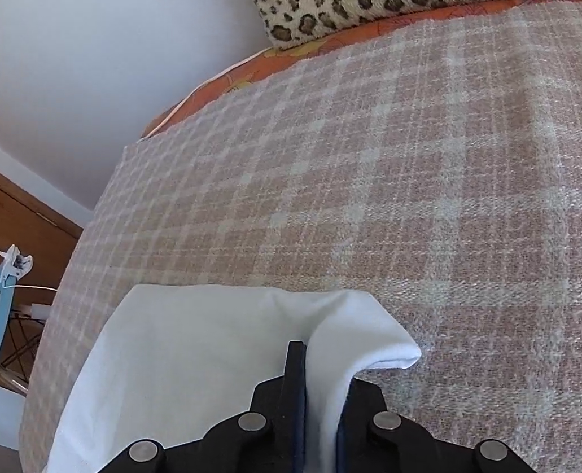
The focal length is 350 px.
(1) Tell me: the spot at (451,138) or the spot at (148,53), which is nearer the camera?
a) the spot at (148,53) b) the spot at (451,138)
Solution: b)
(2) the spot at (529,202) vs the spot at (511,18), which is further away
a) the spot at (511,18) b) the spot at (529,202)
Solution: a)
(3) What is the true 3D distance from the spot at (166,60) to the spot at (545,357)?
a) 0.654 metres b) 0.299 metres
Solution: a)
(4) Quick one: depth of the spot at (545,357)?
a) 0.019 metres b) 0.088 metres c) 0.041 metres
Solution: b)
